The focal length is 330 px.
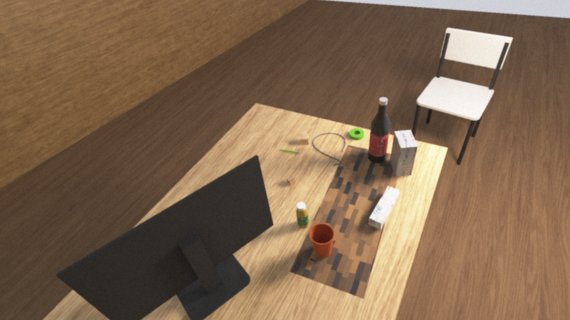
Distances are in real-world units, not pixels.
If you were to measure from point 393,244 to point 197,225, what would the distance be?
66.4 centimetres

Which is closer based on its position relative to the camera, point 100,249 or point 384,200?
point 100,249

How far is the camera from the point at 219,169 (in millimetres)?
1508

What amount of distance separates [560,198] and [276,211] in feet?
6.994

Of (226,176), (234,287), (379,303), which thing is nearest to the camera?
(226,176)

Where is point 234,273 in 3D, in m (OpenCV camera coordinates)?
(-0.168, 0.383, 1.120)

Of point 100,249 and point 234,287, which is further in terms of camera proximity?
point 234,287

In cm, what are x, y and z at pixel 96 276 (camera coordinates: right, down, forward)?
(-44.6, 27.8, 79.0)

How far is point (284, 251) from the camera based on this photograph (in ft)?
3.847

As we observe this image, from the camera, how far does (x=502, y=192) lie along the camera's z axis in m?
2.345

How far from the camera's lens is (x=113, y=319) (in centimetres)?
89.6

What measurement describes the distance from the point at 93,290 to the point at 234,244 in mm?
406

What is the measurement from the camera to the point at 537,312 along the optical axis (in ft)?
5.798

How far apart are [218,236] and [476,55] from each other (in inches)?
91.11

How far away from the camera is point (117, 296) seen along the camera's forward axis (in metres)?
0.865

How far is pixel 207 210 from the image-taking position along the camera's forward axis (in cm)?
91.4

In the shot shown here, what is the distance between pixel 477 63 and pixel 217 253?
2.338 m

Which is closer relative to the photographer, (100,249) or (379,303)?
(100,249)

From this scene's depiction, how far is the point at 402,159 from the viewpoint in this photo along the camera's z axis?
1.294m

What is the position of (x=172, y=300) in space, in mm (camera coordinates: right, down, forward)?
(-368, 460, 1087)

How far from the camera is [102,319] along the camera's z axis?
1.068m

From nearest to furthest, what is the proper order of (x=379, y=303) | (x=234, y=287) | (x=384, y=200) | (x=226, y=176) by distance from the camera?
(x=226, y=176)
(x=379, y=303)
(x=234, y=287)
(x=384, y=200)

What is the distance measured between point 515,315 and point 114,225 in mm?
2641
